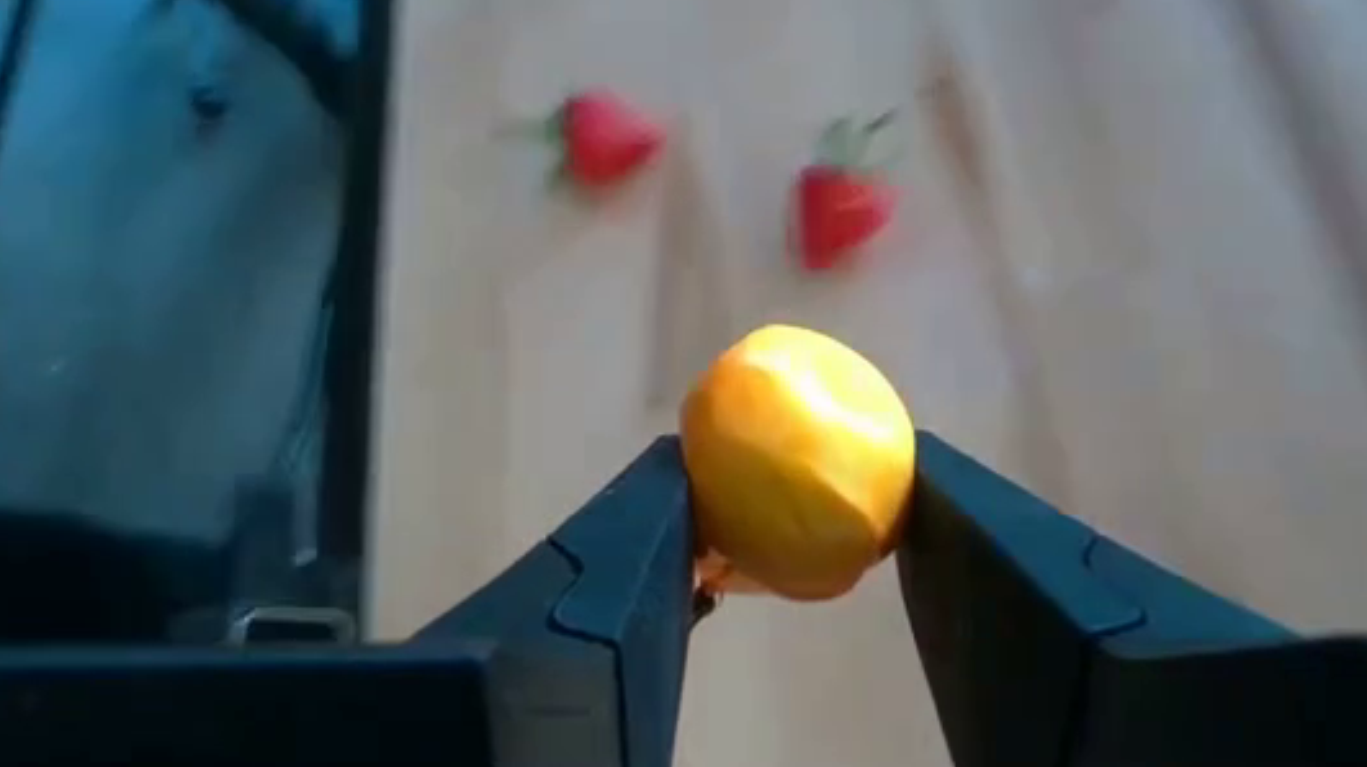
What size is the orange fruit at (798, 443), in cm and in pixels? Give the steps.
True span ~ 3.1 cm
Endpoints: (798, 328), (798, 598)
Span in pixels = 598 - 328 = 270 px
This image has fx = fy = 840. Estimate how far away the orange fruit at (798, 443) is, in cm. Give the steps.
Depth = focal length * true span / span in pixels = 840 * 3.1 / 270 = 9.6 cm
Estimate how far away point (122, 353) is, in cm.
138.5
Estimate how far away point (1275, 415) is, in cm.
22.9
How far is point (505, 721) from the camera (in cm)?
3.7
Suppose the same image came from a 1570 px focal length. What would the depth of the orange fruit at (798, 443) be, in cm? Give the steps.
Depth = focal length * true span / span in pixels = 1570 * 3.1 / 270 = 18.0 cm
